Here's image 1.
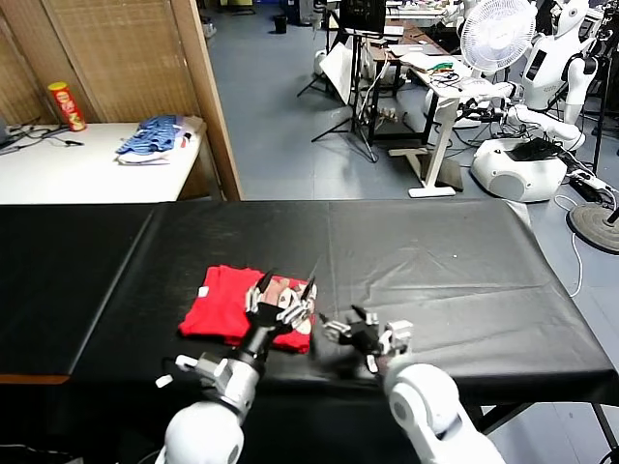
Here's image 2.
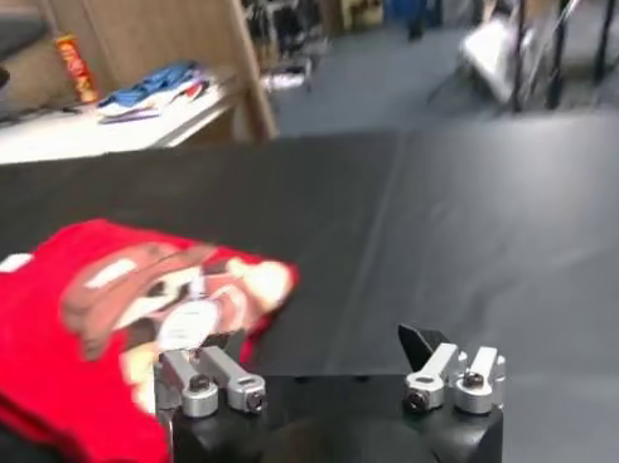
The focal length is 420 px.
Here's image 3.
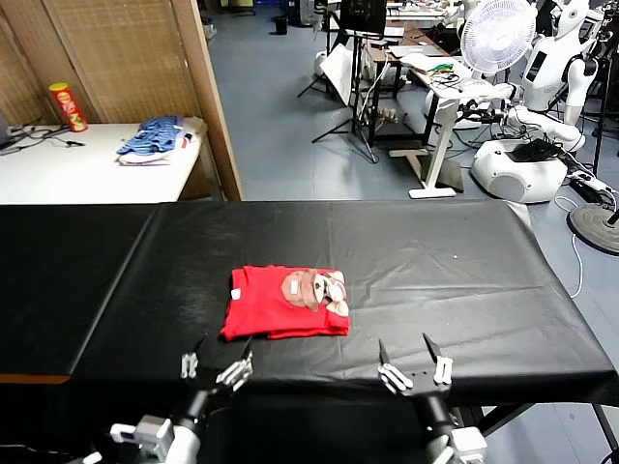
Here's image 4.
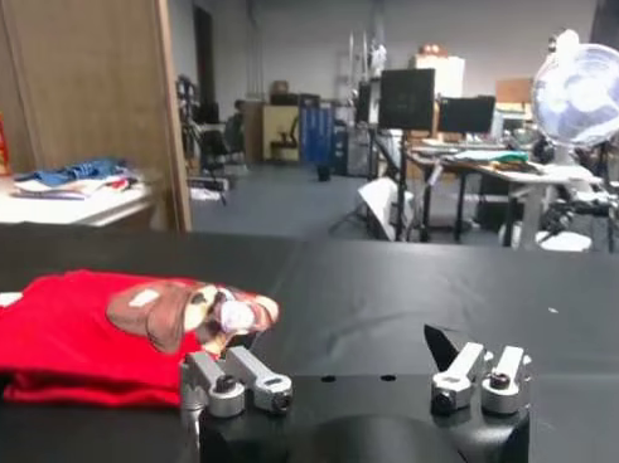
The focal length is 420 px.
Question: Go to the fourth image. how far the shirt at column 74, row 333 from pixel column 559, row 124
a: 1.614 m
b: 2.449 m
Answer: a

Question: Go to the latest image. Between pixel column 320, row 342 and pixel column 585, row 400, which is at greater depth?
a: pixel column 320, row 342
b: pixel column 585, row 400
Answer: a

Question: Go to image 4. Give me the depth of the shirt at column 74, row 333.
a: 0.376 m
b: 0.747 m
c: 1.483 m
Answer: a

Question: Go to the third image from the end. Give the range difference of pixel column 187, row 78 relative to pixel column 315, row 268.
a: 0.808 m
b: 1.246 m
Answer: a

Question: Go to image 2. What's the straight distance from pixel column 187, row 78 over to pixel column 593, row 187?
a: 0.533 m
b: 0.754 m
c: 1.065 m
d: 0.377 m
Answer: c

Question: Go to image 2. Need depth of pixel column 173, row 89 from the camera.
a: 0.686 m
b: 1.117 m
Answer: b

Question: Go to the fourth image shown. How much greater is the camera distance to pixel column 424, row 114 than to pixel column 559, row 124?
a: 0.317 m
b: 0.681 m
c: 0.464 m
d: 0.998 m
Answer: b

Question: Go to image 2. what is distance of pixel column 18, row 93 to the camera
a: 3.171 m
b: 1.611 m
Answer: b

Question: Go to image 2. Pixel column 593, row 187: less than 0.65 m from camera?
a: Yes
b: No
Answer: a

